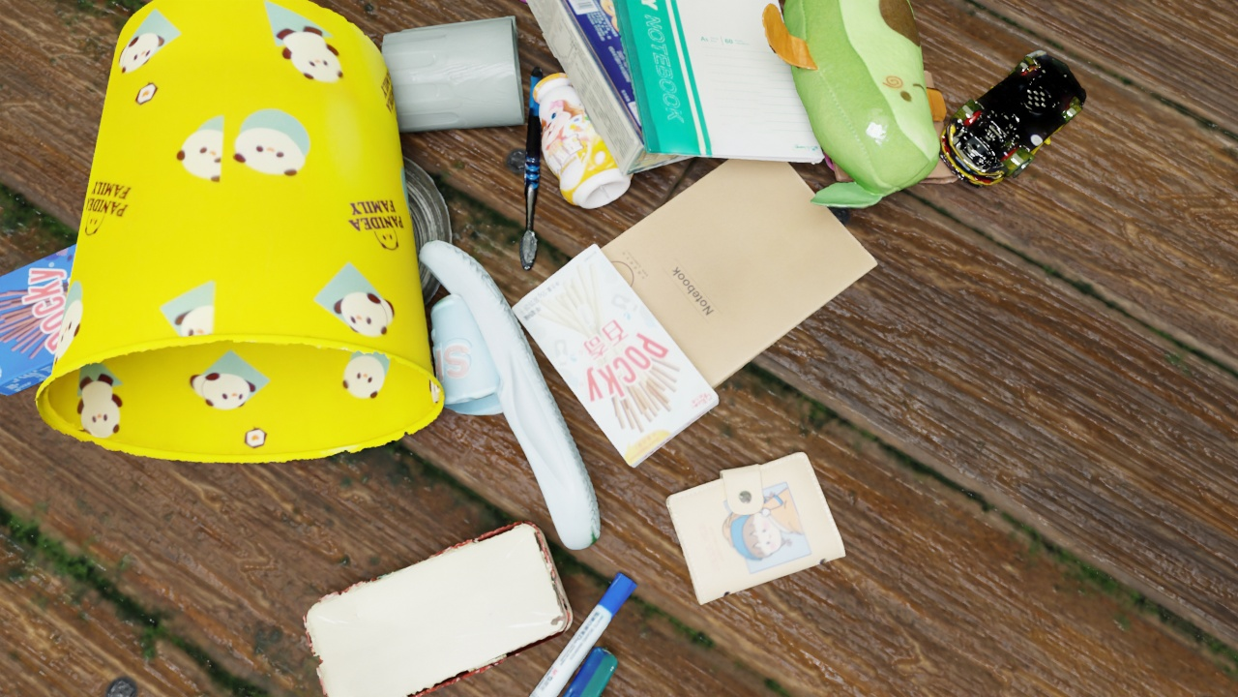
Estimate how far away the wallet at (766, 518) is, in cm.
65.9
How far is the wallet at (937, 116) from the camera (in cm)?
73.8
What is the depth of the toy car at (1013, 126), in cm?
74.1
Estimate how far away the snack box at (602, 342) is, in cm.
68.3
